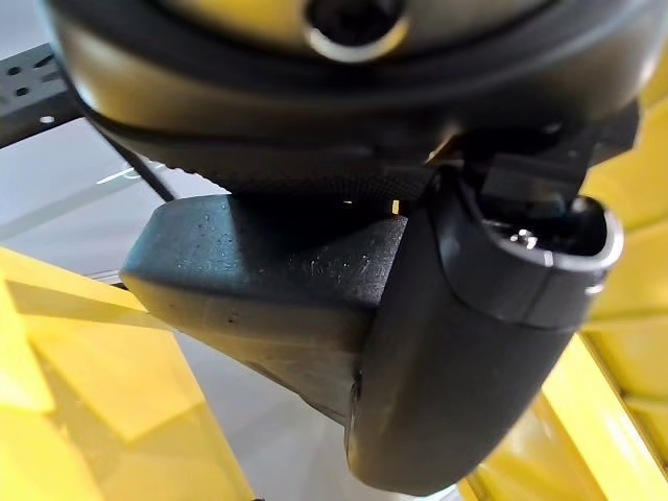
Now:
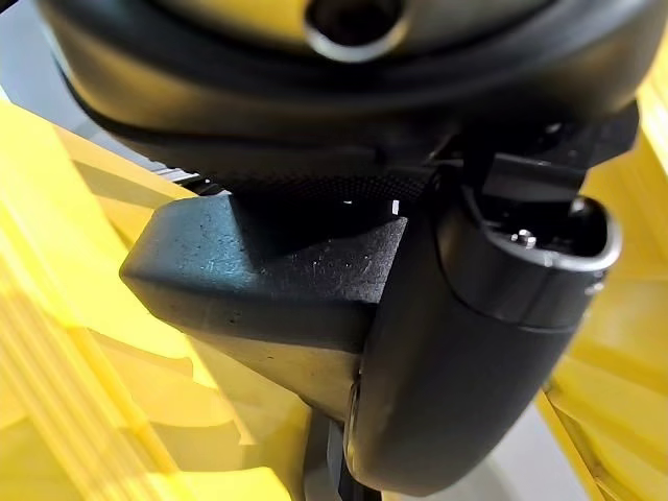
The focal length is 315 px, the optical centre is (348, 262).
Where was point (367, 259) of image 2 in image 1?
moved
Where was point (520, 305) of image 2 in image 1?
on the gripper
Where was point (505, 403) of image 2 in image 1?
on the gripper
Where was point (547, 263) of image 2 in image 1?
on the gripper
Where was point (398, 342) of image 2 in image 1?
on the gripper
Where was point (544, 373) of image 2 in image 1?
on the gripper
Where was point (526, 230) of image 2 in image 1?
on the gripper
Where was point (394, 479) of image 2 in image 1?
on the gripper
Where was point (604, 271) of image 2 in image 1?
on the gripper
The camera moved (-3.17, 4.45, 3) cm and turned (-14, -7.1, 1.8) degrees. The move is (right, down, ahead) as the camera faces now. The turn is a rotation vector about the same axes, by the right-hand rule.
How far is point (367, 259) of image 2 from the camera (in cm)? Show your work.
Same point in image 1: it moved, so can't triangulate
Depth ≈ 7.2 cm
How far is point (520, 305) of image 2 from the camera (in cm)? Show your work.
Same point in image 1: it moves with the camera, so can't triangulate
Depth ≈ 5.1 cm
